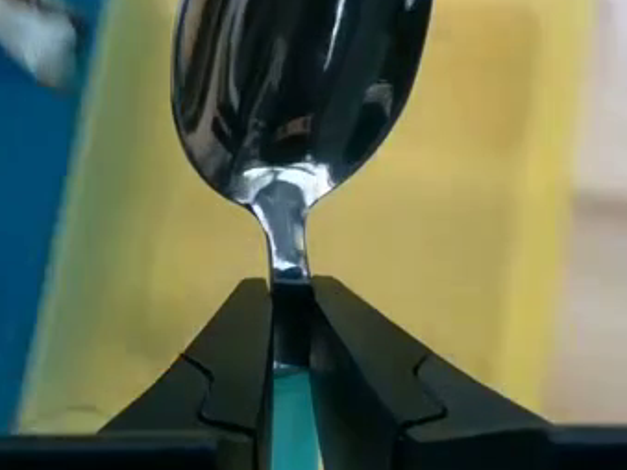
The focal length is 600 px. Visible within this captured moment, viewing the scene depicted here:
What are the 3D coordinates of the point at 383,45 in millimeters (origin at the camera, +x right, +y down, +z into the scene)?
(12, -32, 103)

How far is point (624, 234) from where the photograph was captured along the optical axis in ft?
0.847

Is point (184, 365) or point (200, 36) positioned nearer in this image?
point (184, 365)

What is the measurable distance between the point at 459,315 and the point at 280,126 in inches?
7.30

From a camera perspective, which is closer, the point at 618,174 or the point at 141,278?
the point at 618,174

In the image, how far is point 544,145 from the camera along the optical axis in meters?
0.269

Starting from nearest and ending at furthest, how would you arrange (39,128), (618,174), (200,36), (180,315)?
(200,36), (618,174), (180,315), (39,128)

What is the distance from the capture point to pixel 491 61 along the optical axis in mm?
278

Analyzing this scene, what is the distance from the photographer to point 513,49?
27.6cm

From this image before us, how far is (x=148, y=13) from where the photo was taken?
277 mm

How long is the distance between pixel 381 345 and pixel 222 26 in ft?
0.184

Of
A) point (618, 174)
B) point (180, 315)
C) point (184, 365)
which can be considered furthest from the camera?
point (180, 315)

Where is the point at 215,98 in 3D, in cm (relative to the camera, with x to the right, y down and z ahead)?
(-1.7, -2.3, 10.0)

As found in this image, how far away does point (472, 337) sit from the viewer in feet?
0.871

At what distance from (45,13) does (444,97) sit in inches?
8.46

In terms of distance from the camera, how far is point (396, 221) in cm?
27.8

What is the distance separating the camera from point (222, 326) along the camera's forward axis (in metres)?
0.085

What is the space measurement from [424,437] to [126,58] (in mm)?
256

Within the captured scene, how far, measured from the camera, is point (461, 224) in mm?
272

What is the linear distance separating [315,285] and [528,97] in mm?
204

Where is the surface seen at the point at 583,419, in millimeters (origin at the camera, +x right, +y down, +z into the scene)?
(104, 72, 251)

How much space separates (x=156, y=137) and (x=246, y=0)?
224mm
